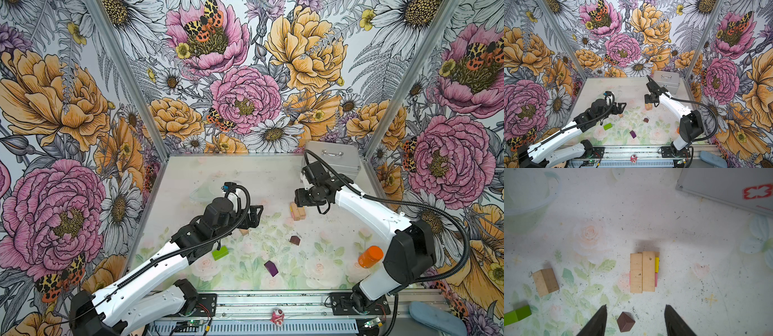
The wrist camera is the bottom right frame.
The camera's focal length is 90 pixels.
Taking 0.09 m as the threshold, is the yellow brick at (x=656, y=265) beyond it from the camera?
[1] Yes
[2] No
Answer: 1
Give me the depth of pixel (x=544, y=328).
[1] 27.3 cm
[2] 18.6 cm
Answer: 1
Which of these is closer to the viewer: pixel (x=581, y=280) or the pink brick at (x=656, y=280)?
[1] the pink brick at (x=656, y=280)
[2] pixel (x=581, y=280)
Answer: 1
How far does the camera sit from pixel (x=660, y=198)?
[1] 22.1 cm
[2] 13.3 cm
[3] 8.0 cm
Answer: 1
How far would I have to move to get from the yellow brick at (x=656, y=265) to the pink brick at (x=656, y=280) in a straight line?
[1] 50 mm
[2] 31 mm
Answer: 2
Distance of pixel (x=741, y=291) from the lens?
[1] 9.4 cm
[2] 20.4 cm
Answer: 2
